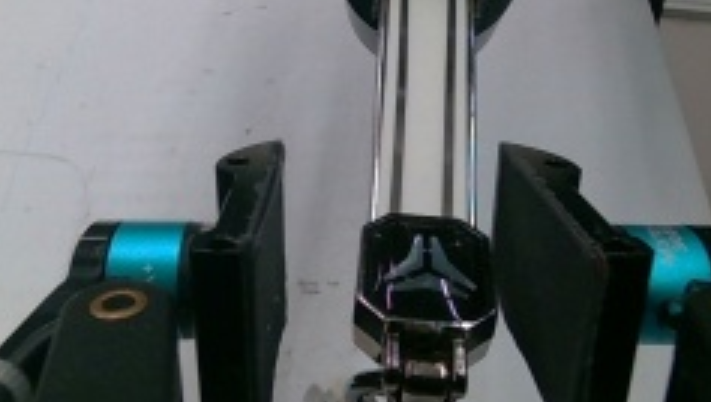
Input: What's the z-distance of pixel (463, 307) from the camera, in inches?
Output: 3.2
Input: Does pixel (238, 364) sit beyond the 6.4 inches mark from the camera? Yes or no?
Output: no
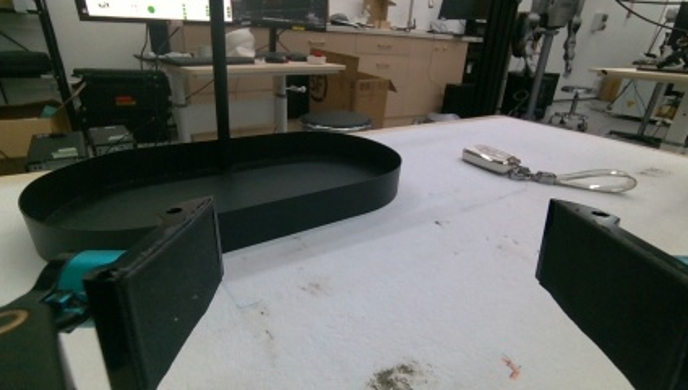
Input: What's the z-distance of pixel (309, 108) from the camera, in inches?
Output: 103.4
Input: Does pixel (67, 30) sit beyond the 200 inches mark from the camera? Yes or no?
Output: no
